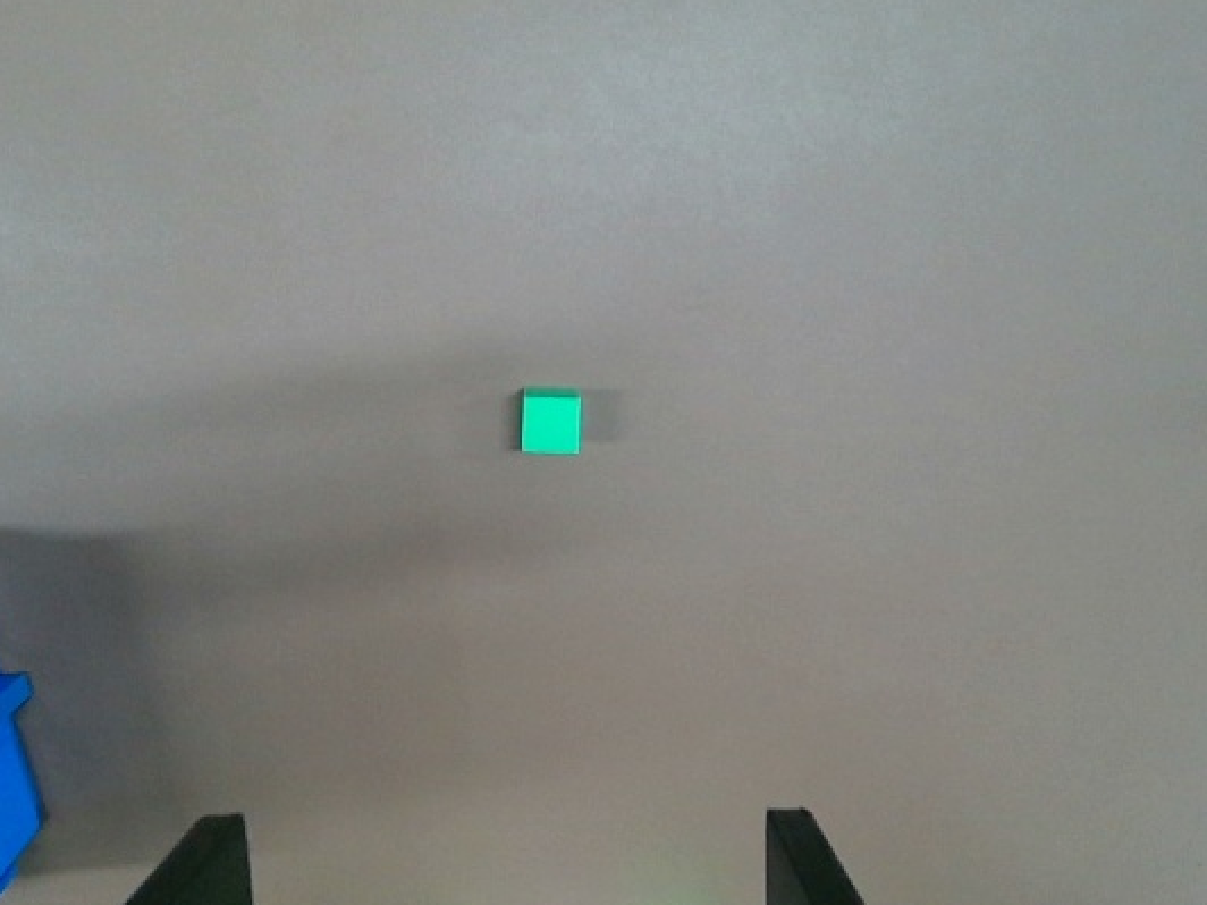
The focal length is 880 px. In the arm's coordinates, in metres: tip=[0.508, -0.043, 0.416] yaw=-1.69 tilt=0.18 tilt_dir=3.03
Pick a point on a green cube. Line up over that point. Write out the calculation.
Green cube: pixel (550, 411)
Spot straight below the gripper: (542, 417)
Error right in the image ≈ 0.004 m
Error up in the image ≈ 0.005 m
Image right, in the arm's axes = (cos(yaw), sin(yaw)) = (cos(-1.69), sin(-1.69)) = (-0.119, -0.993)
Image up, in the arm's axes = (-sin(yaw), cos(yaw)) = (0.993, -0.119)
Move = error right * image right + error up * image up = 0.004 * (-0.119, -0.993) + 0.005 * (0.993, -0.119) = (0.004, -0.005) m
Target = tip + move = (0.508, -0.043) + (0.004, -0.005) = (0.512, -0.048) m
Distance to move = sqrt(0.004^2 + (-0.005)^2) = 0.006 m
Lined up before moving (within 0.02 m)? 0.006 < 0.02, so yes
